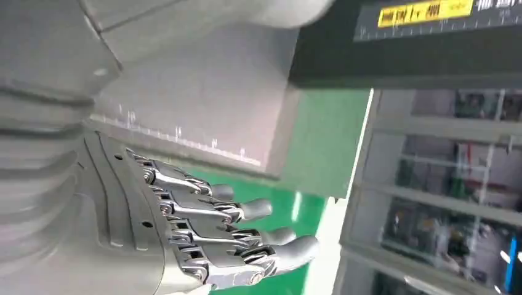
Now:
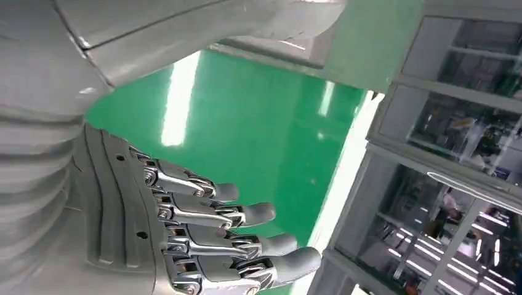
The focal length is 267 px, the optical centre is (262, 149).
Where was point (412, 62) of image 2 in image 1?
[371, 169]
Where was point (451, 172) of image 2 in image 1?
[429, 277]
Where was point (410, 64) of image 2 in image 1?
[370, 171]
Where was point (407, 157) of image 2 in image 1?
[383, 262]
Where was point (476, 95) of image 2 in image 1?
[432, 198]
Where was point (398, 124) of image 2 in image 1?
[368, 227]
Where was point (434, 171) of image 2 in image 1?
[412, 277]
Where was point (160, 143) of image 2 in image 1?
hidden
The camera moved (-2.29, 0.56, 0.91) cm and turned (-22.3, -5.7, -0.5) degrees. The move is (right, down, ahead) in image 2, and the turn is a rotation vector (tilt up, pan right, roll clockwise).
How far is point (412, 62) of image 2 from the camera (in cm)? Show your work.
Same point in image 1: (371, 169)
Lens distortion: small
Corrected for the turn = (371, 169) rotated by (22.3, 5.7, 0.5) degrees = (410, 62)
Disparity in x = 410 - 412 = -2 px, too small to triangulate
Depth by eye ≈ 249.7 cm
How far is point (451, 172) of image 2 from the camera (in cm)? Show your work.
Same point in image 1: (429, 277)
Lens distortion: small
Corrected for the turn = (429, 277) rotated by (22.3, 5.7, 0.5) degrees = (448, 170)
Disparity in x = 448 - 451 = -3 px, too small to triangulate
Depth by eye ≈ 225.7 cm
